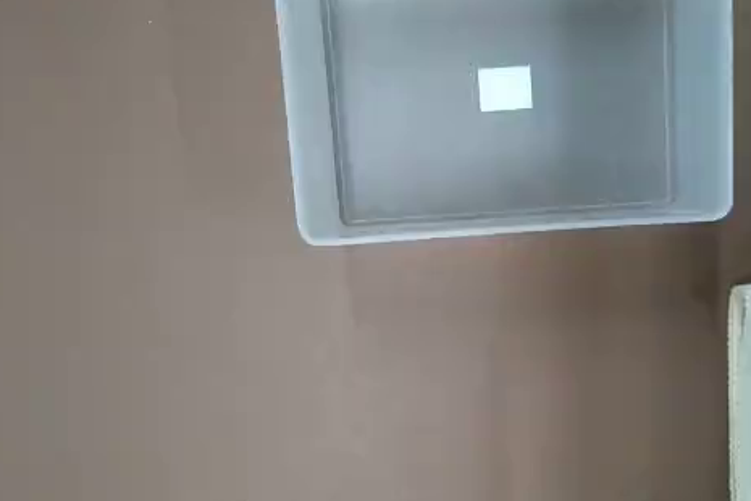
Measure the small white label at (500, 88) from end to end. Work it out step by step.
Actual size ≈ 4.6 cm
Edges: (478, 90), (531, 86)
Size in the image = sqrt((531 - 478)^2 + (90 - 86)^2) = 53 px
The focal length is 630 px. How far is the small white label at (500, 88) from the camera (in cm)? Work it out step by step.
Depth = focal length * actual size / size in the image = 630 * 4.6 / 53 = 54.7 cm
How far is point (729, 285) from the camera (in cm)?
56.9
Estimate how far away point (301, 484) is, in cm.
59.7
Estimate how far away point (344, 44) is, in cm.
53.6
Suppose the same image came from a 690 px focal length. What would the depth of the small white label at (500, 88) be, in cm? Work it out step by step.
Depth = focal length * actual size / size in the image = 690 * 4.6 / 53 = 59.9 cm
